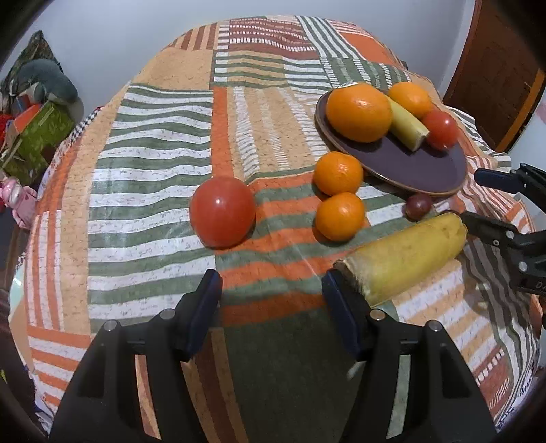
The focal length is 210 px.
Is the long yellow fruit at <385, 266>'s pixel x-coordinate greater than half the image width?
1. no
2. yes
2
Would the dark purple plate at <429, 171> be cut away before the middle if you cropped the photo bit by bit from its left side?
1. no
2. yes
1
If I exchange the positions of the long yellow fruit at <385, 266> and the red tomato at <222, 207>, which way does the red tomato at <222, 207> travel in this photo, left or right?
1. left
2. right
2
